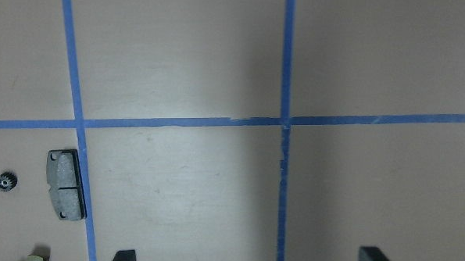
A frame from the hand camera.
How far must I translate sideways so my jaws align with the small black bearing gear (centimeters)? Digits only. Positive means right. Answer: -29.4
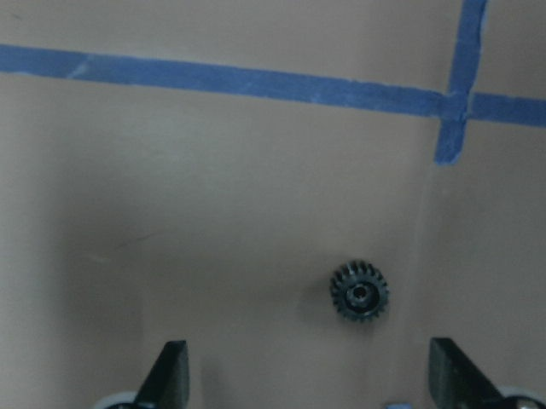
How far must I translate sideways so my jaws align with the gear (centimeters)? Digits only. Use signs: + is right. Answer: 2.0
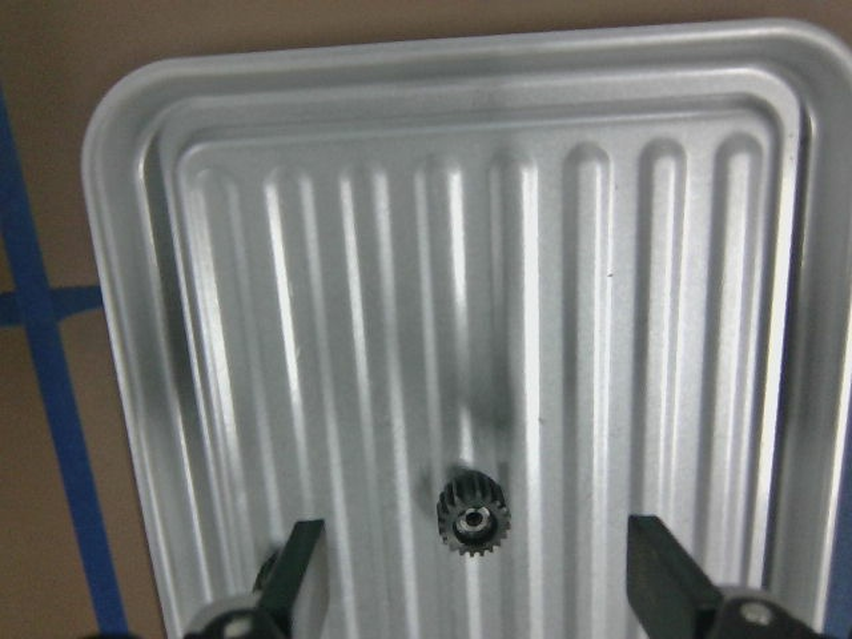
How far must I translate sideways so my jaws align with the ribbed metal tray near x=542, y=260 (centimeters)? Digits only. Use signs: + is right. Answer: 1.9
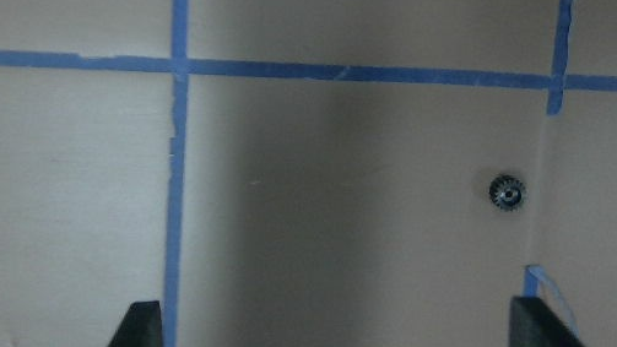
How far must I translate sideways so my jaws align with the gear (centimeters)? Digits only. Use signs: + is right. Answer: 11.7
